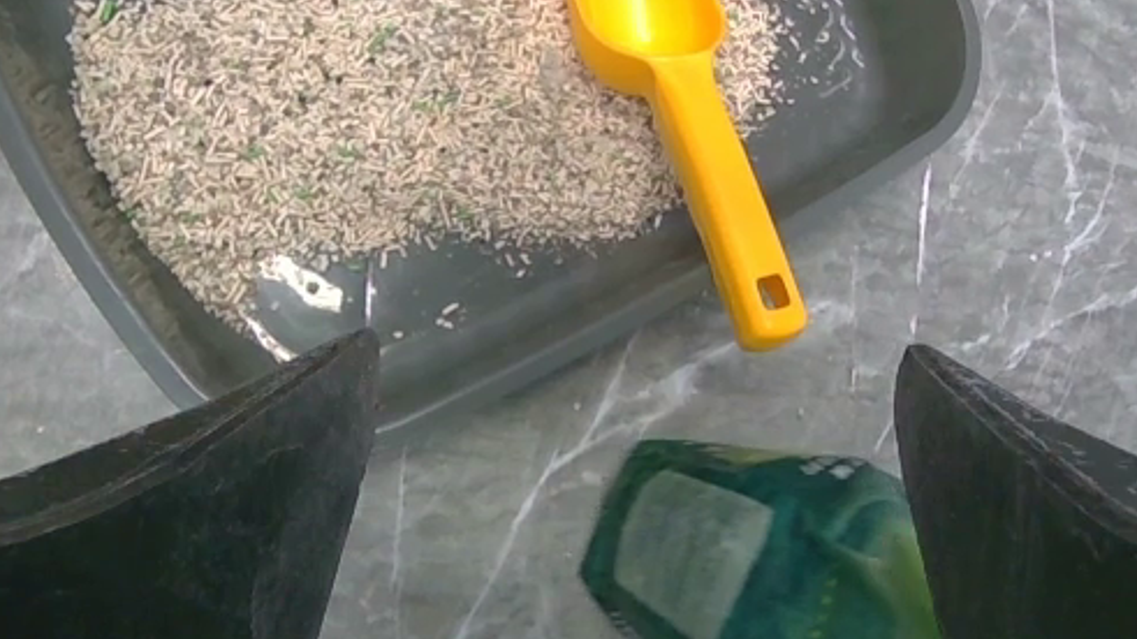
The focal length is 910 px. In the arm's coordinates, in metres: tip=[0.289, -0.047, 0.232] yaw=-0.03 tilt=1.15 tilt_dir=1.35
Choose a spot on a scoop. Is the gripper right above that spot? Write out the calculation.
Scoop: pixel (644, 8)
Where the gripper would land: (460, 410)
Offset right in the image ≈ 0.059 m
Offset up in the image ≈ 0.155 m
Image right, in the arm's axes = (cos(yaw), sin(yaw)) = (cos(-0.03), sin(-0.03)) = (1.000, -0.030)
Image up, in the arm's axes = (-sin(yaw), cos(yaw)) = (0.030, 1.000)
Move = offset right * image right + offset up * image up = 0.059 * (1.000, -0.030) + 0.155 * (0.030, 1.000) = (0.064, 0.153) m
Target = tip + move = (0.289, -0.047) + (0.064, 0.153) = (0.353, 0.106) m
Distance to move = sqrt(0.064^2 + 0.153^2) = 0.166 m
Lined up (within 0.02 m)? 0.166 >= 0.02, so no
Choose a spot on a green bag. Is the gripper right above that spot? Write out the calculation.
Green bag: pixel (763, 570)
Where the gripper would land: (460, 410)
Offset right in the image ≈ 0.076 m
Offset up in the image ≈ -0.046 m
Image right, in the arm's axes = (cos(yaw), sin(yaw)) = (cos(-0.03), sin(-0.03)) = (1.000, -0.030)
Image up, in the arm's axes = (-sin(yaw), cos(yaw)) = (0.030, 1.000)
Move = offset right * image right + offset up * image up = 0.076 * (1.000, -0.030) + (-0.046) * (0.030, 1.000) = (0.075, -0.048) m
Target = tip + move = (0.289, -0.047) + (0.075, -0.048) = (0.364, -0.095) m
Distance to move = sqrt(0.075^2 + (-0.048)^2) = 0.089 m
Lined up (within 0.02 m)? 0.089 >= 0.02, so no
